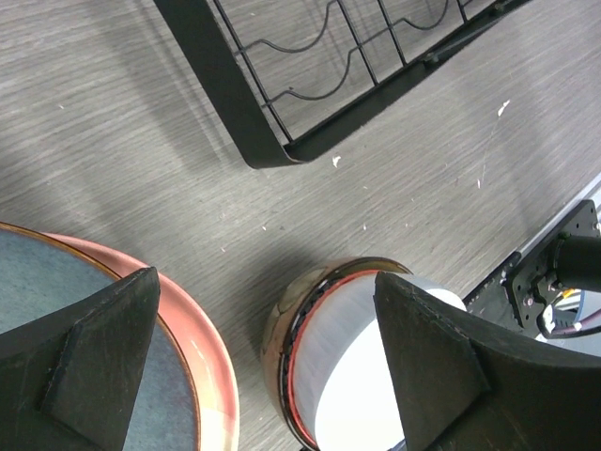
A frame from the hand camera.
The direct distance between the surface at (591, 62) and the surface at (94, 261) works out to 637 mm.
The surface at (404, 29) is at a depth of 326 mm.
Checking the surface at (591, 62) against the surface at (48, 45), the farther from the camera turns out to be the surface at (591, 62).
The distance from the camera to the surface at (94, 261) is 157 mm.
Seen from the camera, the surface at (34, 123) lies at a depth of 208 mm.
